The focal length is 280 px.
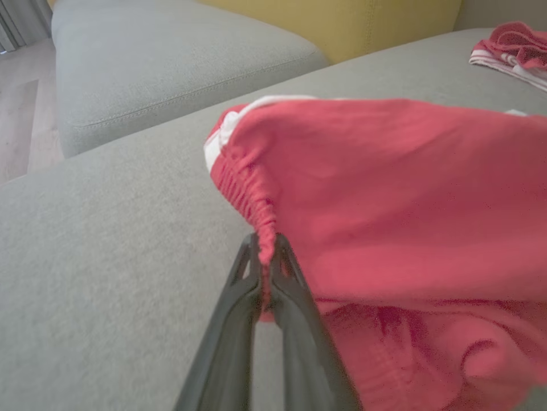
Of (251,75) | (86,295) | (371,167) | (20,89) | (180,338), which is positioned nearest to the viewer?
(371,167)

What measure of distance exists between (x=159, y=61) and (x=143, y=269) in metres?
0.497

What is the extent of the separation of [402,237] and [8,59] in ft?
10.981

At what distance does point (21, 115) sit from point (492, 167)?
1886 mm

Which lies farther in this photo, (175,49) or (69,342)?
(175,49)

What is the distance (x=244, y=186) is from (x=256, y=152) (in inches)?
0.53

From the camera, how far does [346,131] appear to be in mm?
102

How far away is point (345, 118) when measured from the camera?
4.15 inches

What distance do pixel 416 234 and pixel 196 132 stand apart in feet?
0.837

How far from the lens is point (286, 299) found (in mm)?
74

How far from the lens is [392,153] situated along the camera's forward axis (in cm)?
10.1

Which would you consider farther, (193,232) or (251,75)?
(251,75)

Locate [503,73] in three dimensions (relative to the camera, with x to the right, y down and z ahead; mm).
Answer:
(274, -156, 333)

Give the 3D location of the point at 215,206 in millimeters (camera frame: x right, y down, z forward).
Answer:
(-45, 1, 212)

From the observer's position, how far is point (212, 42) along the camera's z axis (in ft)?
1.927

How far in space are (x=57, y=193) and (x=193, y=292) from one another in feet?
0.634

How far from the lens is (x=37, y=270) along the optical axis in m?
0.186

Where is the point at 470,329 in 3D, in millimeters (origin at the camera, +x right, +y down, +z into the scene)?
(70, 44, 97)

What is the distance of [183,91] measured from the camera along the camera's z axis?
496mm

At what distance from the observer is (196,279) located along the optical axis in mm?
169

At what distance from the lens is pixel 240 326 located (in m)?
0.067

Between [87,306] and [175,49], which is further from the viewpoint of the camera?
[175,49]

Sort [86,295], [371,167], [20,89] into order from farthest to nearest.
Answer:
[20,89]
[86,295]
[371,167]
